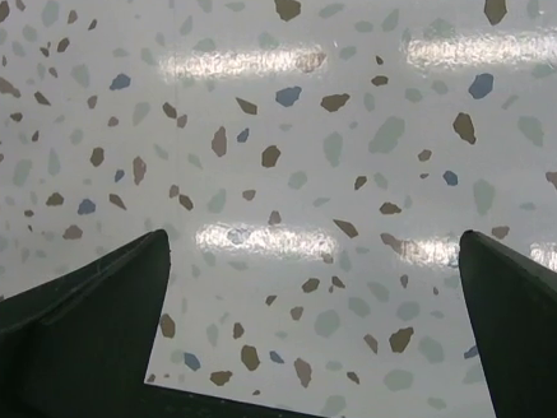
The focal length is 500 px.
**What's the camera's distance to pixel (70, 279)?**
Looking through the camera, pixel (70, 279) is about 106 mm away.

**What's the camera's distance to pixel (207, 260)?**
Looking through the camera, pixel (207, 260) is about 370 mm away.

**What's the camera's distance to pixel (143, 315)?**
Looking through the camera, pixel (143, 315) is about 130 mm away.

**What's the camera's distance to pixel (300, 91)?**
Looking through the camera, pixel (300, 91) is about 324 mm away.

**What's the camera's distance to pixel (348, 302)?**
Looking through the camera, pixel (348, 302) is about 332 mm away.

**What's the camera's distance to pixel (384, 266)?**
Looking through the camera, pixel (384, 266) is about 319 mm away.

